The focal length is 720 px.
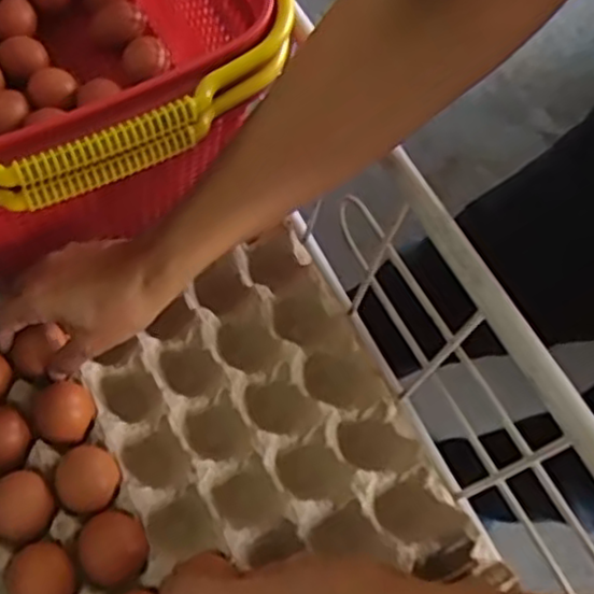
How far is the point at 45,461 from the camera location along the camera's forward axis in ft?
1.587

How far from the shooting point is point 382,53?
0.365 meters

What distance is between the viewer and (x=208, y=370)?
56.9 centimetres

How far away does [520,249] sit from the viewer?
70.3 centimetres

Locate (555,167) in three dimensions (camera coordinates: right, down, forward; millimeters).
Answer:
(217, -117, 687)

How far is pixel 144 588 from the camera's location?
1.506 ft

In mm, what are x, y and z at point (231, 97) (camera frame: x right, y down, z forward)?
(-40, -119, 421)

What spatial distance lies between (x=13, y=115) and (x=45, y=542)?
0.351m

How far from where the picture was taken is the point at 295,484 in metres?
0.533

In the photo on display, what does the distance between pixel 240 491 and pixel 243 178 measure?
24.7 centimetres

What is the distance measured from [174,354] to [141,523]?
0.134m

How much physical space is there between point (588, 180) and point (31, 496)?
52.3cm

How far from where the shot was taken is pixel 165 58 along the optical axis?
2.038 ft

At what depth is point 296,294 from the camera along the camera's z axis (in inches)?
22.89

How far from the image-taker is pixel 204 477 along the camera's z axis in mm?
497

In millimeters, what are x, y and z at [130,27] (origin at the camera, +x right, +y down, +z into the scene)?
(-155, -252, 638)

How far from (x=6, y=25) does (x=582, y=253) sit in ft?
1.824
